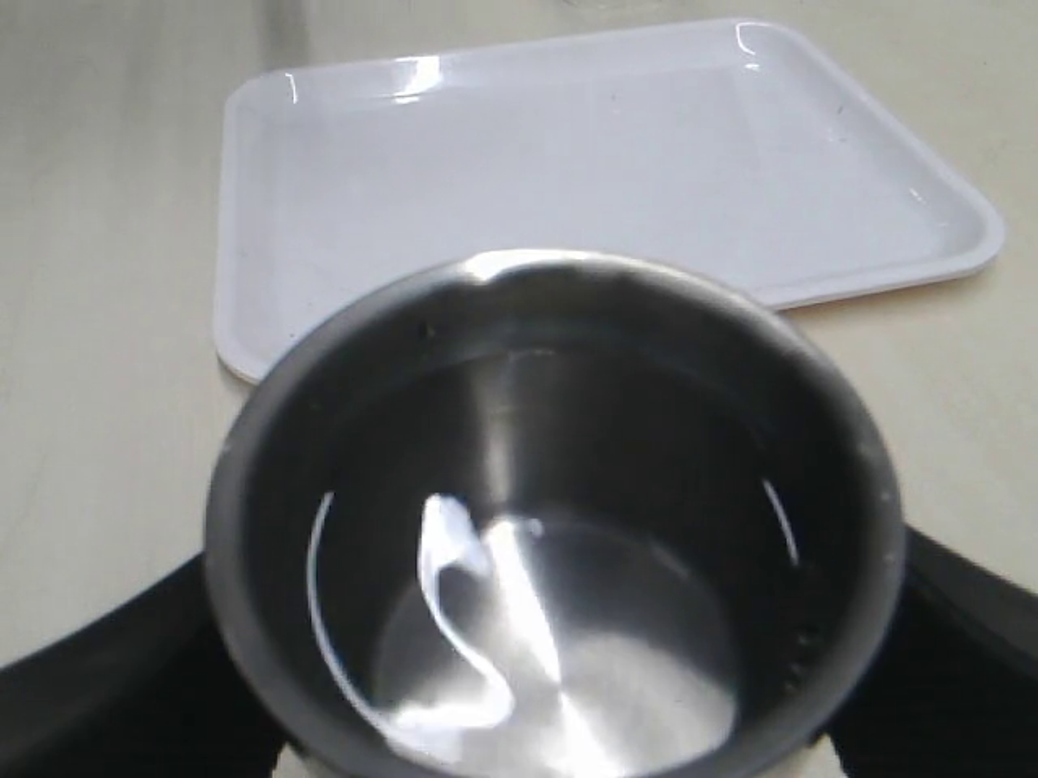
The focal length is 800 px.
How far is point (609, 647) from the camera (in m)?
0.110
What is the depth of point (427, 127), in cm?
34.2
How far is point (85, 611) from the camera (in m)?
0.190
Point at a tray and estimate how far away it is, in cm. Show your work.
Pixel: (707, 146)
Opposite edges: (220, 232), (914, 136)
Apparent size = sqrt((914 - 220)^2 + (232 - 136)^2) = 701 px
Actual size ≈ 26.5 cm
Depth = focal length * actual size / apparent size = 800 * 26.5 / 701 = 30.2 cm
